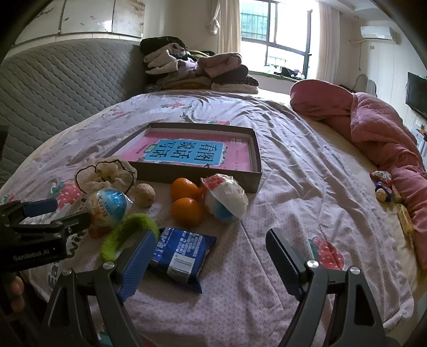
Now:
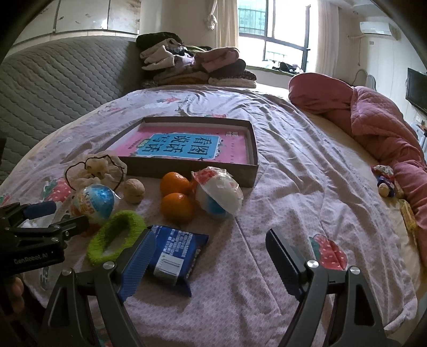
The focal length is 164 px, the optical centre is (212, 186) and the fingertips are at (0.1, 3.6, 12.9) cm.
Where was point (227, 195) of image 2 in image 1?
[234, 200]
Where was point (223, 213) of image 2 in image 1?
[230, 217]
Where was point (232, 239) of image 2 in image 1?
[238, 240]
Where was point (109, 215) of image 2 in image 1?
[122, 218]
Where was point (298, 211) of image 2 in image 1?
[298, 215]
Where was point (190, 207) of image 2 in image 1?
[199, 211]
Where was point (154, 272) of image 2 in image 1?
[168, 271]
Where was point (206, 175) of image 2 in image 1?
[215, 182]
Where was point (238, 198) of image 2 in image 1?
[243, 203]
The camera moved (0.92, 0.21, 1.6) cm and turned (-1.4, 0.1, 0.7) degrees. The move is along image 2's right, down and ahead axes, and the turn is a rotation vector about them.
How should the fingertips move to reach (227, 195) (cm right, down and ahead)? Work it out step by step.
Match in image 1: (234, 200)
Lens distortion: small
Corrected for the turn = (234, 200) rotated by (1.4, -0.1, -0.7) degrees = (234, 196)
Parallax in x = 234 - 227 = 7 px, too small to triangulate
Estimated depth ≈ 16.9 cm
Right of the camera = (x - centre x) · depth / focal length = (227 - 212) · 16.9 / 164 = 1.5 cm
Down from the camera = (y - centre y) · depth / focal length = (195 - 186) · 16.9 / 164 = 0.9 cm
Offset = (right, down, depth) - fingertips = (1.5, 0.9, 16.9) - (0.1, 3.6, 12.9) = (1.4, -2.7, 4.0) cm
Would closing now pinch that exact spot? no
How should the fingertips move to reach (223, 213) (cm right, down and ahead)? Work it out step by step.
Match in image 1: (230, 217)
Lens distortion: small
Corrected for the turn = (230, 217) rotated by (1.4, -0.1, -0.7) degrees = (230, 213)
Parallax in x = 230 - 223 = 7 px, too small to triangulate
Estimated depth ≈ 17.2 cm
Right of the camera = (x - centre x) · depth / focal length = (223 - 212) · 17.2 / 164 = 1.2 cm
Down from the camera = (y - centre y) · depth / focal length = (213 - 186) · 17.2 / 164 = 2.8 cm
Offset = (right, down, depth) - fingertips = (1.2, 2.8, 17.2) - (0.1, 3.6, 12.9) = (1.1, -0.8, 4.3) cm
Would closing now pinch that exact spot? no
